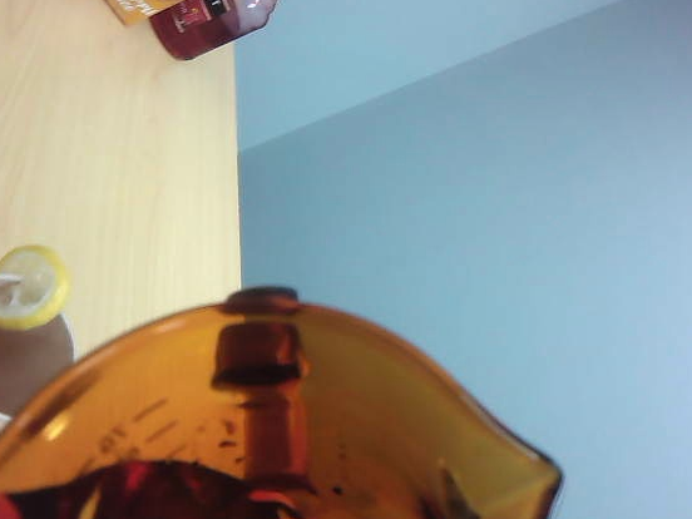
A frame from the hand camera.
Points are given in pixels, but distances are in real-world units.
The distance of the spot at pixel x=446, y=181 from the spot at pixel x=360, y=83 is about 0.6 m.
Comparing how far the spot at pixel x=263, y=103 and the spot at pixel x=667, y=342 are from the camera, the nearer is the spot at pixel x=667, y=342.
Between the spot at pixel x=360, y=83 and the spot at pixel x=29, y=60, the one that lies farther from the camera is the spot at pixel x=360, y=83.
